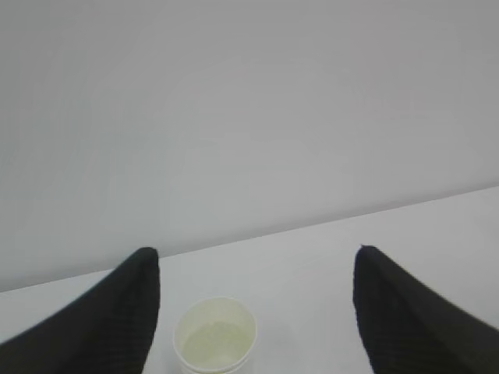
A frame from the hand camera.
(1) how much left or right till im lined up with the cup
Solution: 3.5 cm to the left
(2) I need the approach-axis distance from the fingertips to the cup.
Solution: 17.9 cm
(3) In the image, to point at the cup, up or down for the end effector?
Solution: down
